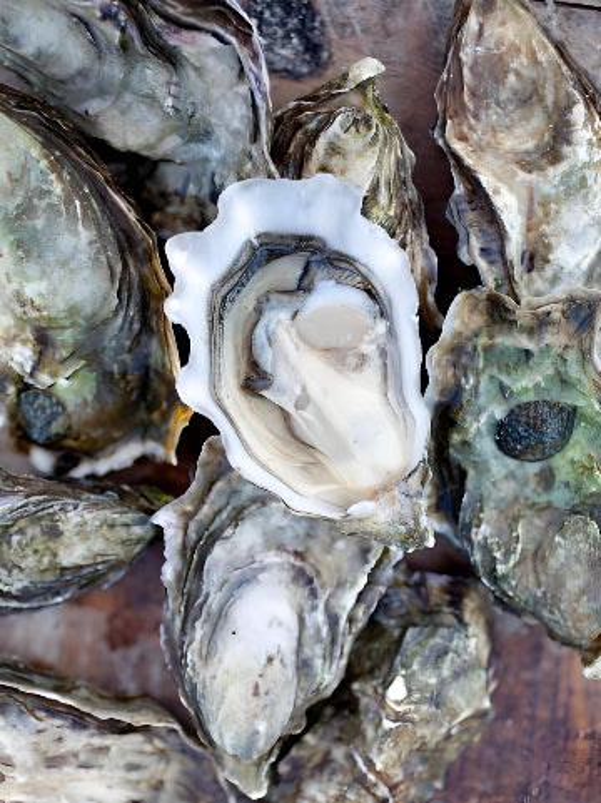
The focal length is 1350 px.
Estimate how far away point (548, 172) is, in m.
0.37
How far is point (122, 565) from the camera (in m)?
0.38
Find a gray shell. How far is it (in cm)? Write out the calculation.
Pixel: (259, 613)
Edge pixels: (216, 439), (262, 793)
Size in pixels = √((262 - 216)² + (793 - 439)²) = 357 px
True size ≈ 9.6 cm
Depth = focal length · true size / size in pixels = 1350 · 9.6 / 357 = 36.3 cm
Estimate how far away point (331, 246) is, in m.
0.33
